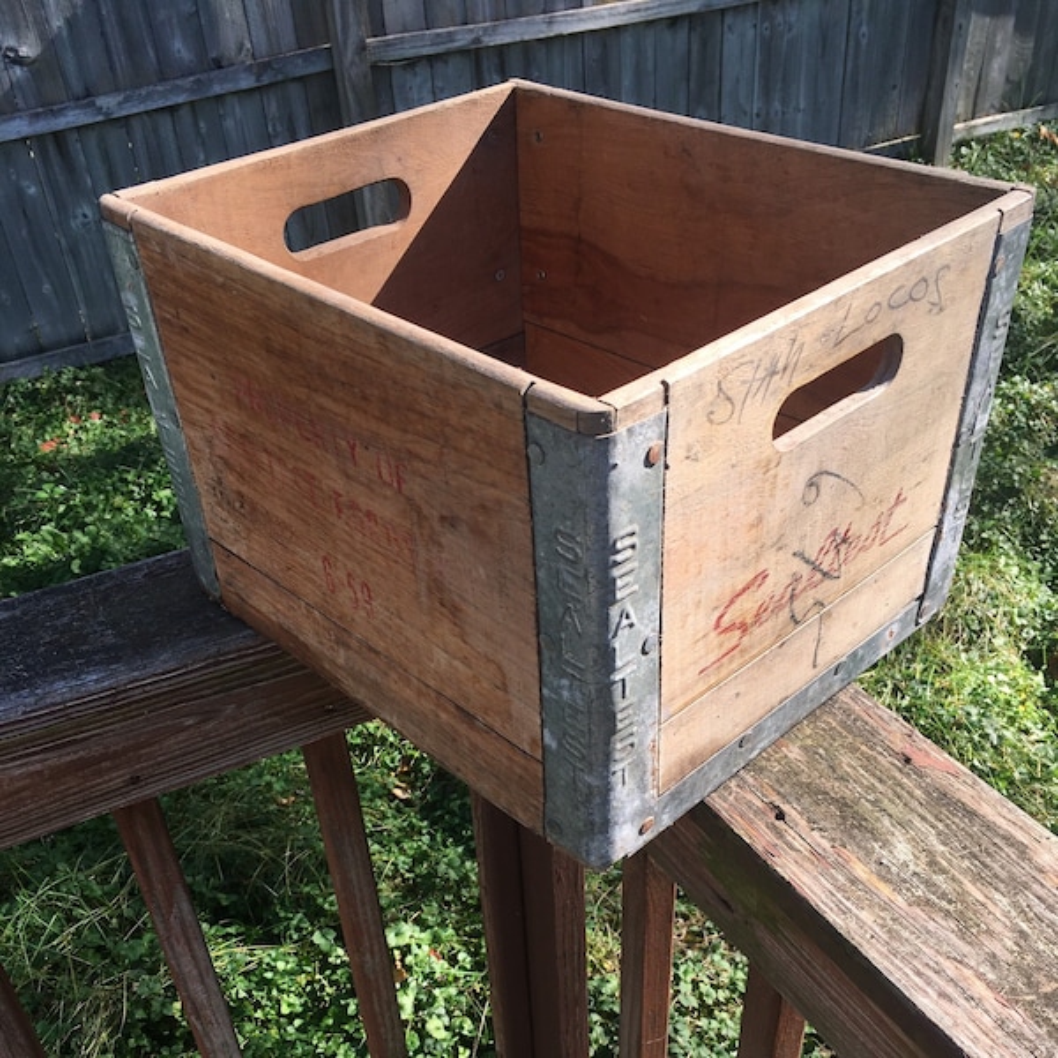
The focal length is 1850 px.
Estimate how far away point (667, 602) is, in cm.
91.4
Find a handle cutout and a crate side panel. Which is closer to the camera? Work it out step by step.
Handle cutout: at (836, 392), depth ≈ 120.2 cm
Crate side panel: at (360, 473), depth ≈ 97.0 cm
Compare the depths: 97.0 < 120.2
Answer: crate side panel
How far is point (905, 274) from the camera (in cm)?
94.8
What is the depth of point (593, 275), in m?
1.340
